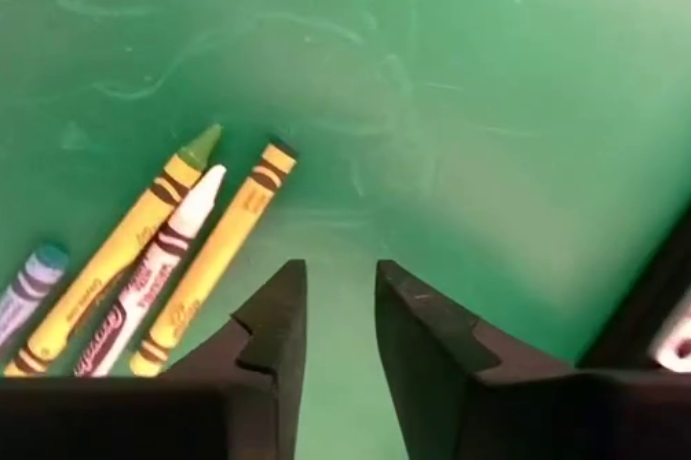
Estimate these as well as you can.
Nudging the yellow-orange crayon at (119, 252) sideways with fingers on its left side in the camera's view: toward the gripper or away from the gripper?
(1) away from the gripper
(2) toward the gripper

2

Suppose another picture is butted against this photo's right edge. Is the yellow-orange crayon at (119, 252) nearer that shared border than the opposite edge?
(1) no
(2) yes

1

